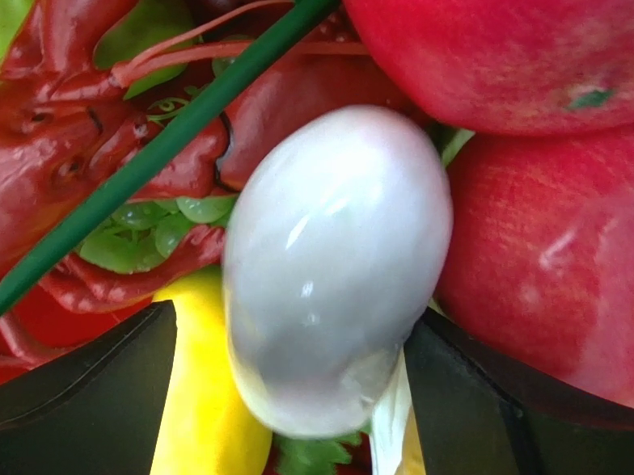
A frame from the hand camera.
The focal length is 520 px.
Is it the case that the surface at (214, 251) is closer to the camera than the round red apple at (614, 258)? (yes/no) No.
